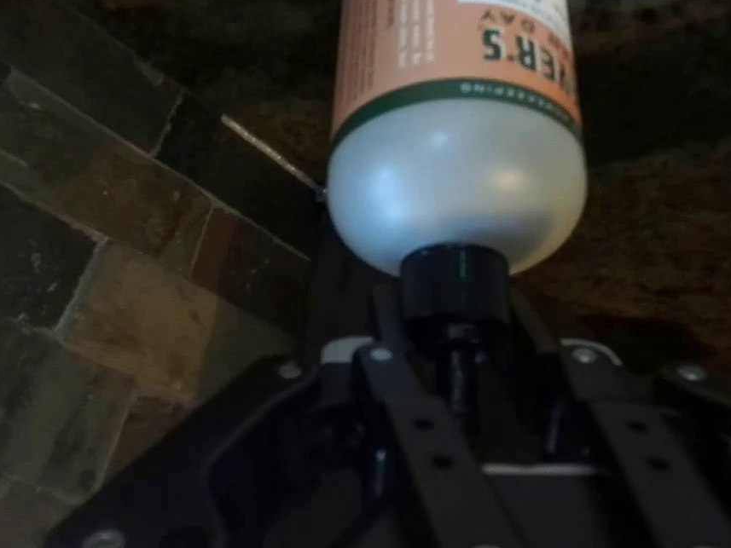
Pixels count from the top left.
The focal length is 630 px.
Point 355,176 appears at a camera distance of 15.2 cm.
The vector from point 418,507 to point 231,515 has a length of 3.4 cm.
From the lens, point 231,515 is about 9.7 cm away.
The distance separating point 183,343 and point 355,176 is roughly 13.7 cm.
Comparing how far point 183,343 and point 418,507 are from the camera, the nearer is point 418,507.
